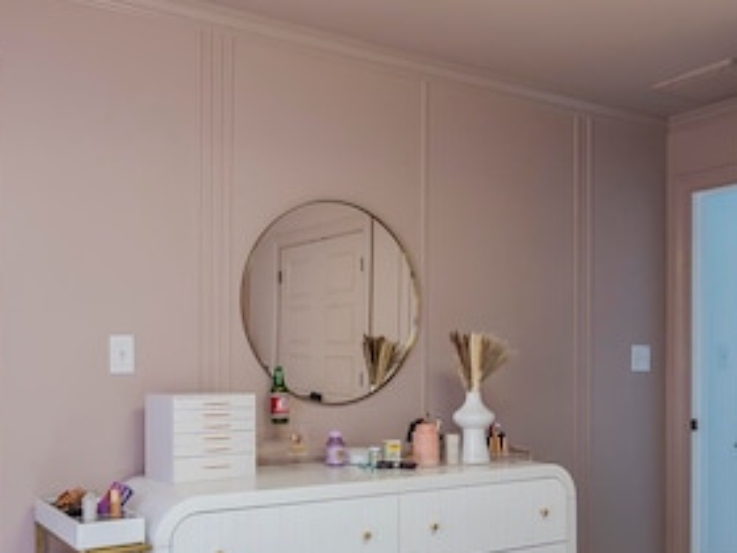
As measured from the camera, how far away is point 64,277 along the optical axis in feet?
8.94

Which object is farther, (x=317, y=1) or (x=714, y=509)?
(x=714, y=509)

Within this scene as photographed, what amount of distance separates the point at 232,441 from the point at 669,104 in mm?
2706

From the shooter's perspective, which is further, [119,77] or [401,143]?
[401,143]

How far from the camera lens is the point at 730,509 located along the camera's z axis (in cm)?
440

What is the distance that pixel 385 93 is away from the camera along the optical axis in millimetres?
3504

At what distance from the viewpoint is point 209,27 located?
3.07 meters

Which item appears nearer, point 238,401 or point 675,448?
point 238,401

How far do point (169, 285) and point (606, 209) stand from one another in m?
2.22

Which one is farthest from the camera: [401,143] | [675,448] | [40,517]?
[675,448]

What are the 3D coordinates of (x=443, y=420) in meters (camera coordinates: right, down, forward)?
(0.30, 0.59, 3.54)

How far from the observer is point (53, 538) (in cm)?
260

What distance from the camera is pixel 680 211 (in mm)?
4360

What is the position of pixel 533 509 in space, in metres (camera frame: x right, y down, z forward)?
(0.55, 0.79, 2.92)

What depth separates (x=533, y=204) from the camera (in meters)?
3.92

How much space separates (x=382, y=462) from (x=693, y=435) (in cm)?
198

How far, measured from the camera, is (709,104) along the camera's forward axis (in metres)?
4.19

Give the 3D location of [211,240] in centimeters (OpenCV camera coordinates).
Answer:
(-54, -12, 302)

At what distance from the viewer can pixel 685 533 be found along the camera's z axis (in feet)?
13.7

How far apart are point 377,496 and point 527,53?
6.26 feet

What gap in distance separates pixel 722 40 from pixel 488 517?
2.00 metres

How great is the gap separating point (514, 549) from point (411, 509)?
17.9 inches

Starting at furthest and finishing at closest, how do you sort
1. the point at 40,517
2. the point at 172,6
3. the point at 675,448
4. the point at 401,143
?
the point at 675,448, the point at 401,143, the point at 172,6, the point at 40,517
